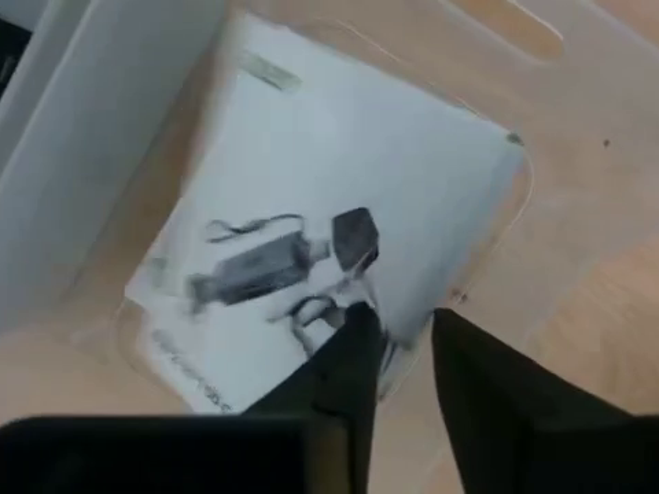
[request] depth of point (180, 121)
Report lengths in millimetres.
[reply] About 181 mm
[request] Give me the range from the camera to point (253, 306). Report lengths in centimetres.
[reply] About 13.3 cm
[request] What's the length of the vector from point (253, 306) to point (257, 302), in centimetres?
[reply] About 0.2 cm
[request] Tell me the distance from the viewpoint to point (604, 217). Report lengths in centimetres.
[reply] About 16.8 cm
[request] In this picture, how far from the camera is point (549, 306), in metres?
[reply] About 0.175 m
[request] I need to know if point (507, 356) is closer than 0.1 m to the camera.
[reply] Yes
